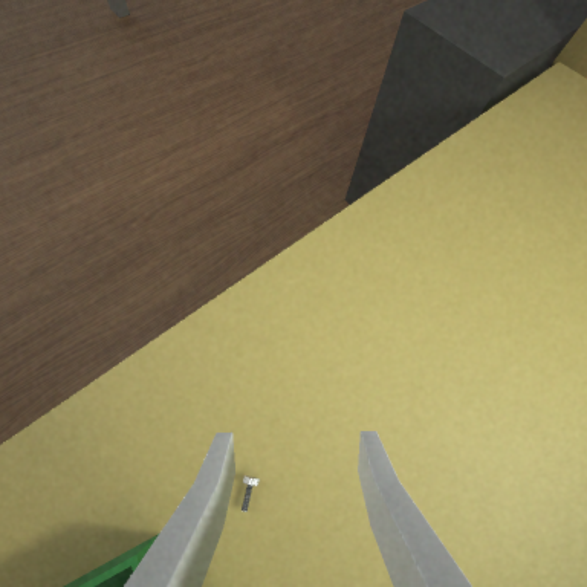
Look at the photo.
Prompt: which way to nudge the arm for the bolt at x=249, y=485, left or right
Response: The bolt at x=249, y=485? left.

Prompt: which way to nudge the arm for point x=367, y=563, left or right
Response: Point x=367, y=563? right.

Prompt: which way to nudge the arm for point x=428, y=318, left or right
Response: Point x=428, y=318? right.

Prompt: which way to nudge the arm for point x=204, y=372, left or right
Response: Point x=204, y=372? left.

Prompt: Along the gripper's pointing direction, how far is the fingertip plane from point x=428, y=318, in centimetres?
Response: Still 34.9 cm.

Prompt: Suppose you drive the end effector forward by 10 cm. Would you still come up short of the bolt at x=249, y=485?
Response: yes

